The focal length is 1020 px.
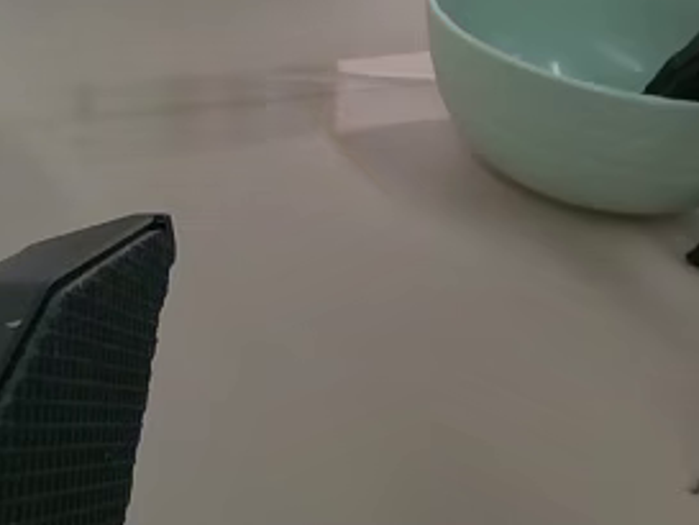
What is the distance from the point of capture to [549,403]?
25.9 cm

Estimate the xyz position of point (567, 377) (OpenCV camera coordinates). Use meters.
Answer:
(0.058, 0.030, 0.268)

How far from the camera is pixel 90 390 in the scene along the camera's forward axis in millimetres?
84

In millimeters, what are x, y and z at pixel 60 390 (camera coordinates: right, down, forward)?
(-21, 9, 77)

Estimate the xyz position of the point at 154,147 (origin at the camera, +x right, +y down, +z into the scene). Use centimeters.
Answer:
(-6.7, -4.1, 35.8)

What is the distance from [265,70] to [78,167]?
0.107 m

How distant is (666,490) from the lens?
9.32 inches

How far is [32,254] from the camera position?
3.51 inches

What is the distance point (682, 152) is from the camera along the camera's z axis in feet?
0.977

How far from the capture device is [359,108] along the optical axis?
0.396 meters

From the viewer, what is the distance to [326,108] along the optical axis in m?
0.394

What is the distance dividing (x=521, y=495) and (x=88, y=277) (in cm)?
16.8

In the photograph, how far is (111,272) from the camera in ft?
0.291

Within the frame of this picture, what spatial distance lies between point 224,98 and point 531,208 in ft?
0.427

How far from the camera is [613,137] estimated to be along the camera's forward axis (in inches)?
11.71

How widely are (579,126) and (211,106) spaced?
0.153 metres

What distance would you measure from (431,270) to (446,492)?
8.9 cm
